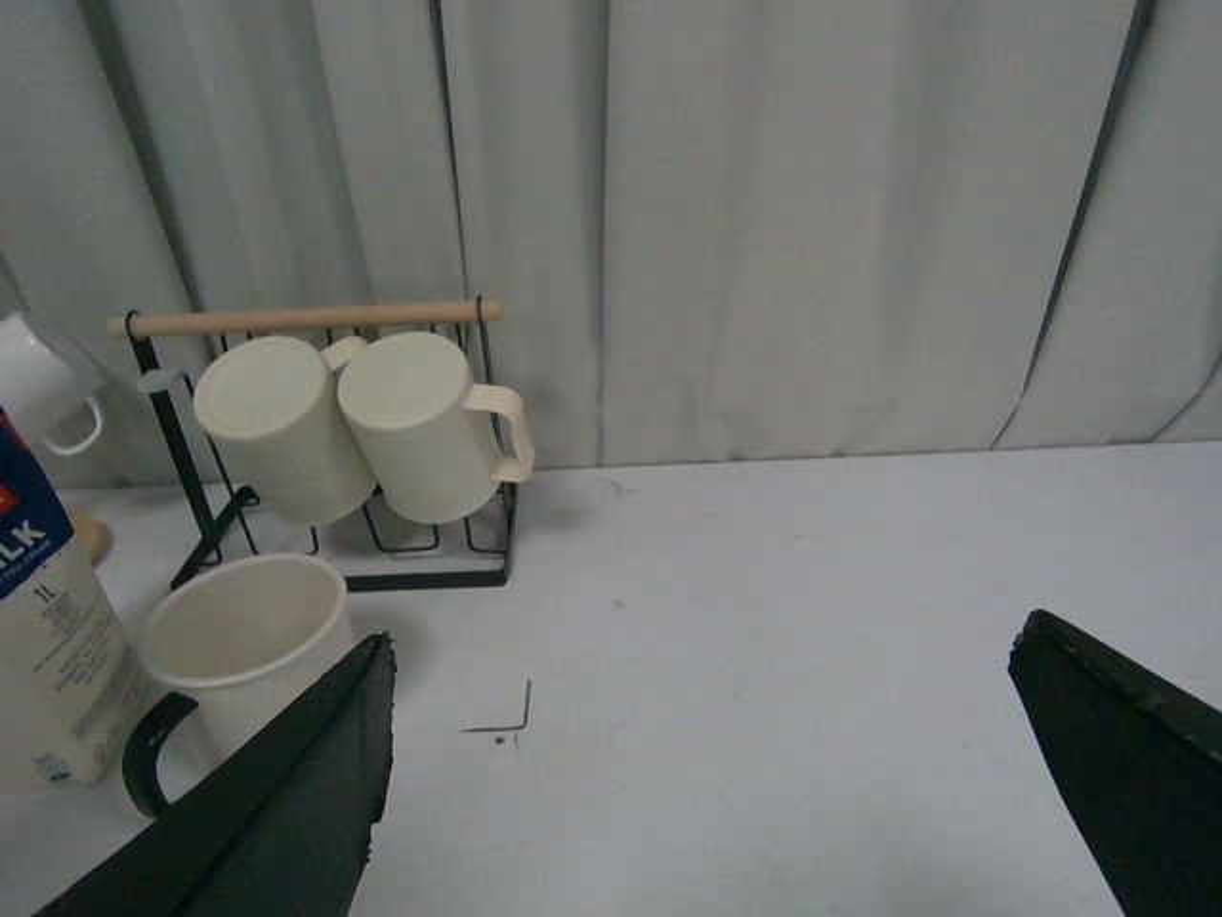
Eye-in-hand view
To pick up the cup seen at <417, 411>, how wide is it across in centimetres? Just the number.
8.7
